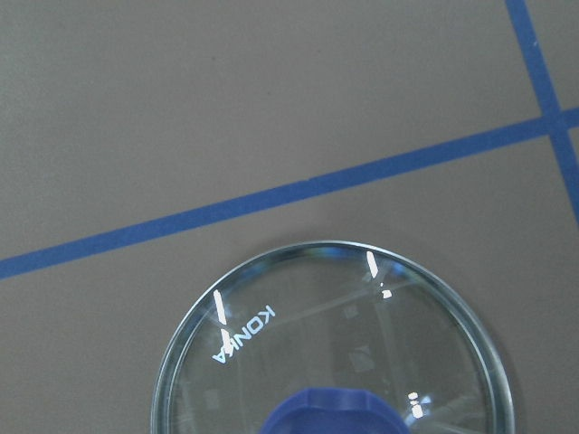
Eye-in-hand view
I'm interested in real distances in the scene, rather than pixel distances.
Q: How long would a straight line from the point at (327, 139) to the point at (450, 70) be?
A: 75 millimeters
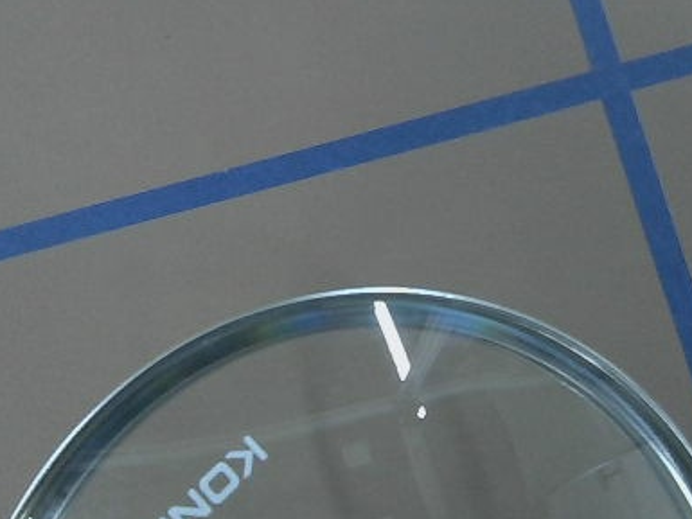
Q: How long would a straight line from the point at (263, 342) to the point at (88, 236) be?
A: 97 millimeters
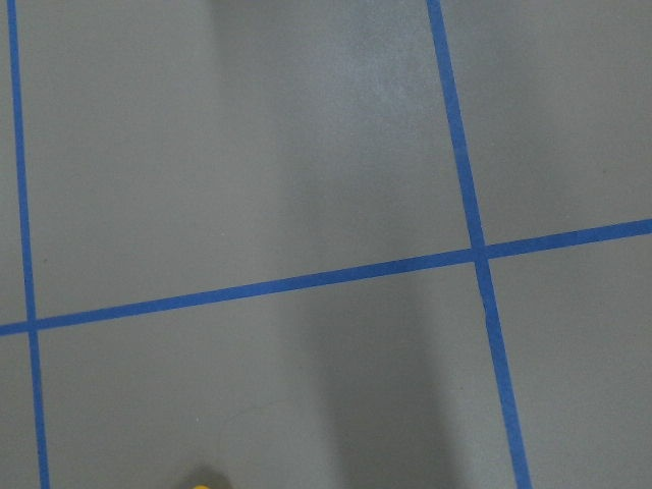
Q: How long would a straight line from the point at (173, 157) to the point at (572, 195) be?
A: 318 millimeters
